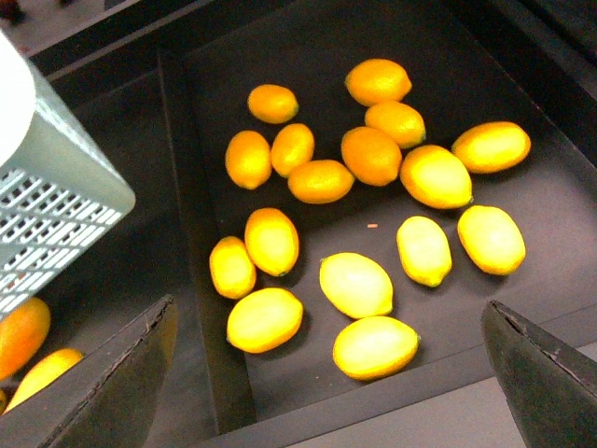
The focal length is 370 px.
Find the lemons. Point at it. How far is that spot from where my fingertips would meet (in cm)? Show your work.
Where the fingertips would meet: pixel (328, 311), depth ≈ 10.0 cm
Lemons: pixel (356, 286), depth ≈ 39.4 cm
Ahead = object depth - fingertip depth = 39.4 - 10.0 = 29.4 cm
Right of the fingertips ≈ 5.3 cm
Down from the fingertips ≈ 3.9 cm
Total distance = sqrt(ahead^2 + right^2 + down^2) = sqrt(29.4^2 + 5.3^2 + 3.9^2) = 30.1 cm
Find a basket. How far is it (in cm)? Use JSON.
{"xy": [55, 215], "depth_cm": 27.8}
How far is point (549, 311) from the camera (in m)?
0.37
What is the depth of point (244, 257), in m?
0.46
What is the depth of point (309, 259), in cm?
46.5
